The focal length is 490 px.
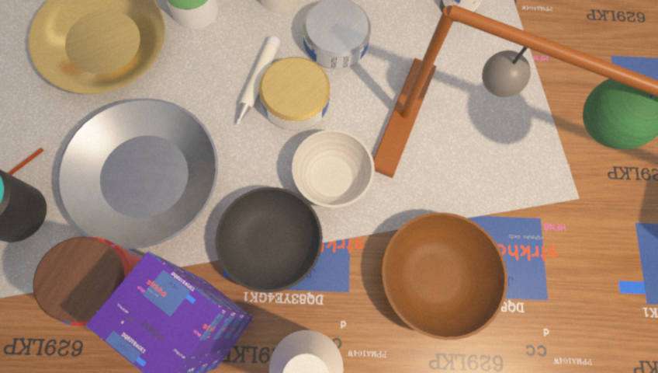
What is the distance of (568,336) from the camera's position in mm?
547

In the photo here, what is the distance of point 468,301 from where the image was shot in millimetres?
545

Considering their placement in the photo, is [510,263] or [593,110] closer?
[593,110]

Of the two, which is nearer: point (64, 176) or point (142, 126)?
point (64, 176)

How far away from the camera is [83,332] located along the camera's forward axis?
528mm

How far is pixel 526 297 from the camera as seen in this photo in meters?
0.56

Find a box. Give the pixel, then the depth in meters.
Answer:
(169,319), 0.340 meters

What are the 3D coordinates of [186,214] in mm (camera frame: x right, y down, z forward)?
(-160, 31, 549)

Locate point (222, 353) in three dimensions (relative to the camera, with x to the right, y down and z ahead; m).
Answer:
(-0.106, 0.166, 0.487)

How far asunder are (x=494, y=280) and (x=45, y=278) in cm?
43.6

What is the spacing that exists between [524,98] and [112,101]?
517 mm

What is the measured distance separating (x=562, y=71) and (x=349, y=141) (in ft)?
1.01

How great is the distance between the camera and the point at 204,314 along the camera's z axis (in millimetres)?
342

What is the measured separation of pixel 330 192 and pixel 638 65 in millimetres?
448

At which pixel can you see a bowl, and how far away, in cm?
[268,239], 55.8 cm

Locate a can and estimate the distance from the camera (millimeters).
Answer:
[295,93], 577 millimeters

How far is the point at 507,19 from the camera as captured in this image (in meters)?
0.66

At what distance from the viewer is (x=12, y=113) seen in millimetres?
593

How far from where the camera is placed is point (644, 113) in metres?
0.41

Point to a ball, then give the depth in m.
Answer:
[621,116], 0.413 m
